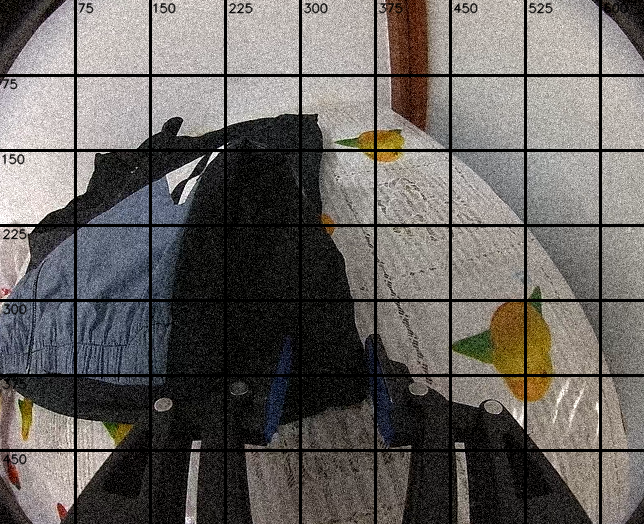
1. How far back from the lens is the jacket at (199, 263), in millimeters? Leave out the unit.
107
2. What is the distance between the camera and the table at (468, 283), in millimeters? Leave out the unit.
144
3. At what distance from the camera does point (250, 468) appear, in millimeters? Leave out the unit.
93
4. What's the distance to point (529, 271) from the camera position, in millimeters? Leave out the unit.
141
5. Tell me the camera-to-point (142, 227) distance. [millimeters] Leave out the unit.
201
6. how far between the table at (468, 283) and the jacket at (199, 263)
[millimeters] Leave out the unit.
153
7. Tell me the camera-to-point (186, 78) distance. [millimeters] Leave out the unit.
314
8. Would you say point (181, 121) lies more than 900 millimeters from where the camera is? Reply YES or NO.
NO.
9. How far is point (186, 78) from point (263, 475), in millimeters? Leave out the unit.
523
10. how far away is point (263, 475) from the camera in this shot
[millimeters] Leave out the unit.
91
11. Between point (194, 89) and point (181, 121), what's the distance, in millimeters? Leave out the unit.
67
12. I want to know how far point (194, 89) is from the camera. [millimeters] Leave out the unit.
335
